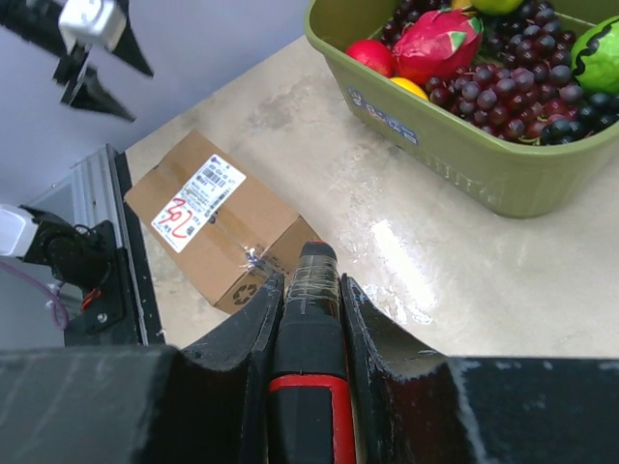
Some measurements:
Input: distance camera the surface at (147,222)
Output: roughly 514 mm
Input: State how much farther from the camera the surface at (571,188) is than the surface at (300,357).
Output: roughly 285 mm
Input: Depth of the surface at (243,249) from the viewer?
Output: roughly 442 mm
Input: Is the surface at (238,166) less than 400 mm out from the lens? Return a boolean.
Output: false
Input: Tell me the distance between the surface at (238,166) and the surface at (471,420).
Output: roughly 495 mm
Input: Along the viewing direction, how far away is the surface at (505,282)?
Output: roughly 424 mm
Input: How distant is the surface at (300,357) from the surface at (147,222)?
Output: roughly 483 mm
